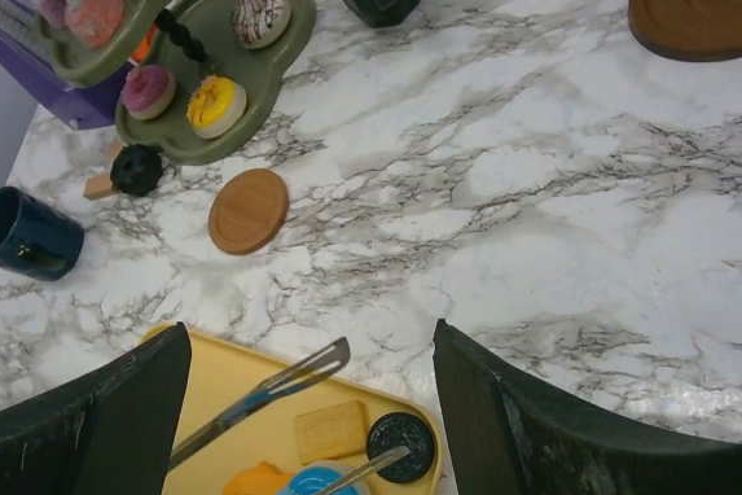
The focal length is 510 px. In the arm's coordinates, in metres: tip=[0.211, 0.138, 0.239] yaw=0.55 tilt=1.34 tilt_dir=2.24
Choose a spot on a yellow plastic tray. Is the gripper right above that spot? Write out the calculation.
Yellow plastic tray: at (225, 369)
Going straight down, the gripper lands at: (480, 432)
Error right in the image ~ -0.208 m
Error up in the image ~ 0.066 m
Image right, in the arm's axes = (cos(yaw), sin(yaw)) = (cos(0.55), sin(0.55)) = (0.853, 0.523)
Image up, in the arm's axes = (-sin(yaw), cos(yaw)) = (-0.523, 0.853)
Move = error right * image right + error up * image up = -0.208 * (0.853, 0.523) + 0.066 * (-0.523, 0.853) = (-0.212, -0.052) m
New position = tip + move = (0.211, 0.138) + (-0.212, -0.052) = (-0.001, 0.086) m
Length of the move = sqrt((-0.212)**2 + (-0.052)**2) = 0.218 m
Lined up (within 0.02 m)? 0.218 >= 0.02, so no
